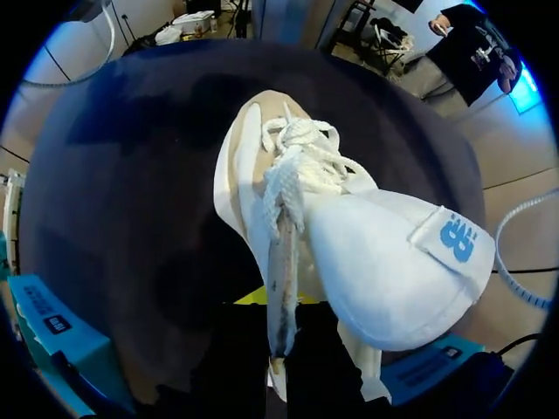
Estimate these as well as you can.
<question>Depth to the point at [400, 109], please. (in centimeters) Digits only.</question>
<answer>29.6</answer>
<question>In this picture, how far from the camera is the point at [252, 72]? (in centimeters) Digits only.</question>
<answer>25.3</answer>
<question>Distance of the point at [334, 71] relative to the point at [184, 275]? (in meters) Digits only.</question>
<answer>0.444</answer>
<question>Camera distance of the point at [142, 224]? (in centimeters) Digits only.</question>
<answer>19.8</answer>
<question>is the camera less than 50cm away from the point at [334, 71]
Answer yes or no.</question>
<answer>Yes.</answer>
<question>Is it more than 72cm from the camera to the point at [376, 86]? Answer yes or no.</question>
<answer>No.</answer>
